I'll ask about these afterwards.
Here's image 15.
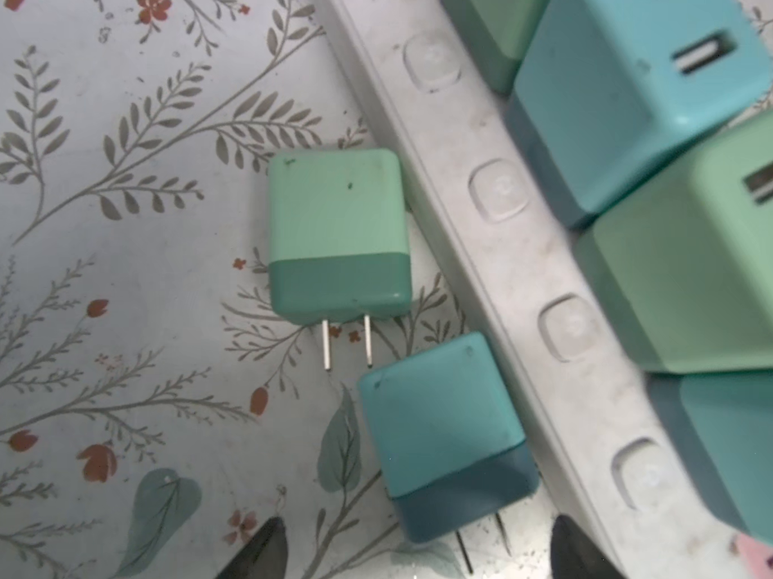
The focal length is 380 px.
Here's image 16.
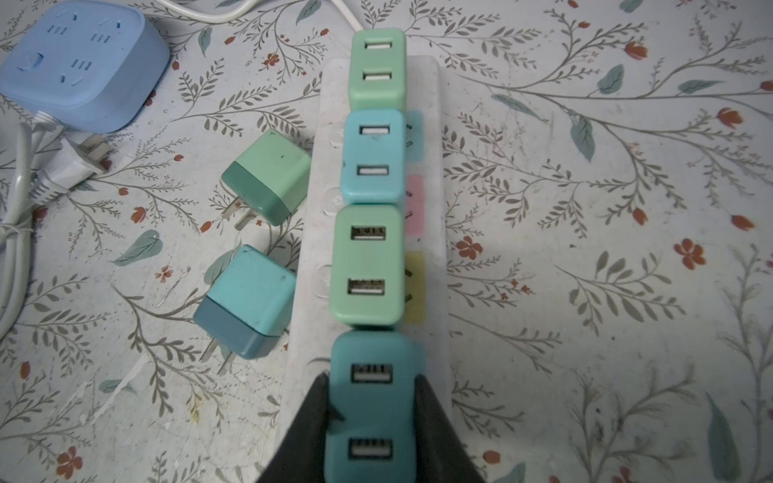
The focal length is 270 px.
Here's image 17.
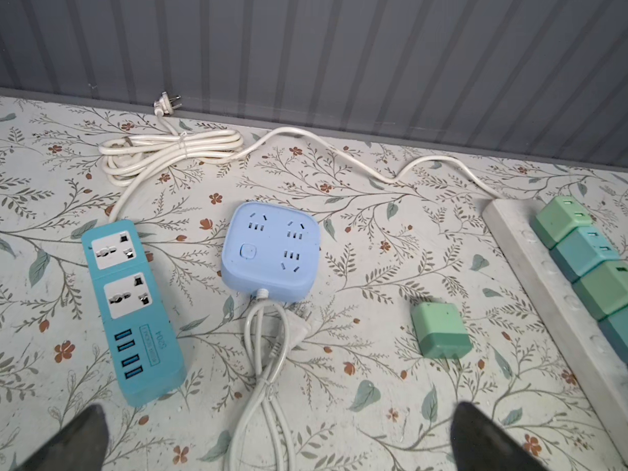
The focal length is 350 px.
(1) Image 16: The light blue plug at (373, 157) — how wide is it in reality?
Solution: 0.025m
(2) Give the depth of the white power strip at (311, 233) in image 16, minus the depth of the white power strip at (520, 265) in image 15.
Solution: 0.040m
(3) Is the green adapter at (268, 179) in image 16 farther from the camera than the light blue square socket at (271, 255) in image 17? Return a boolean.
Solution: False
